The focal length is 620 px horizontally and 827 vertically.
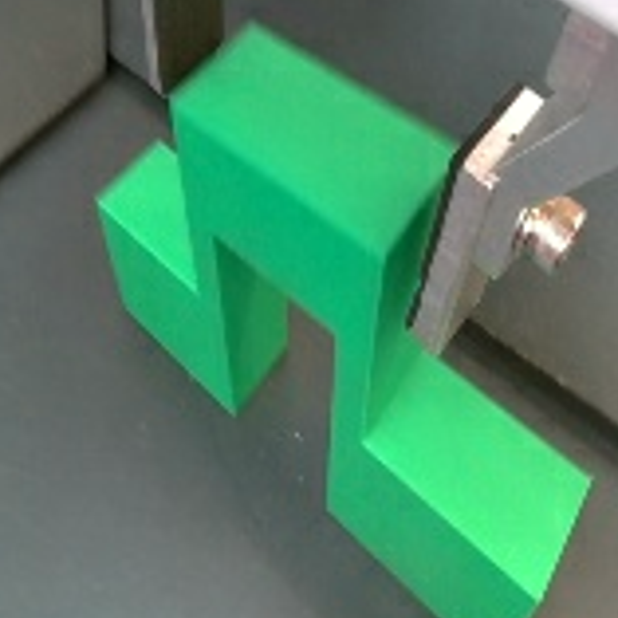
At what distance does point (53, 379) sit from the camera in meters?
0.23

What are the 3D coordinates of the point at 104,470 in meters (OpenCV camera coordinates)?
(-0.071, 0.042, 0.210)

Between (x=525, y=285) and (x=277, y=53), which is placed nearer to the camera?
(x=277, y=53)

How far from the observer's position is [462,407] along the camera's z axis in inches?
6.76

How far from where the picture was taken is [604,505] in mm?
208

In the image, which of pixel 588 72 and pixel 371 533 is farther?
pixel 371 533

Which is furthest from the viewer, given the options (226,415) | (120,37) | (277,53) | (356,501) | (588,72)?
(120,37)

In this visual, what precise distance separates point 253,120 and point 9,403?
140 millimetres

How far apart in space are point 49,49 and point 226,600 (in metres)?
0.21

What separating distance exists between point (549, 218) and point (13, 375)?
0.637ft

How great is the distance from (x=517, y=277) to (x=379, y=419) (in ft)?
0.27

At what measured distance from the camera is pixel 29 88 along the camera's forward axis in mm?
281

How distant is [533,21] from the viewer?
0.22m

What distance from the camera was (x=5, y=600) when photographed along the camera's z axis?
7.39 inches

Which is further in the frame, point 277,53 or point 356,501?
point 356,501

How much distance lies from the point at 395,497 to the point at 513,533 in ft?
0.10

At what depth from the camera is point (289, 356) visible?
0.766 ft

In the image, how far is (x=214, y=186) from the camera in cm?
15.2

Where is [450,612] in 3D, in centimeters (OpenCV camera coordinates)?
(4.0, 6.5, 18.1)

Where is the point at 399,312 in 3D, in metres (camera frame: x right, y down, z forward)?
(0.021, 0.001, 0.146)

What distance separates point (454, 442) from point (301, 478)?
0.204ft

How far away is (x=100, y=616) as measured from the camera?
0.612ft

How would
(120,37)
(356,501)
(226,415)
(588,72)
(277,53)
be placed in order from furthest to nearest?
(120,37) > (226,415) > (356,501) > (277,53) > (588,72)
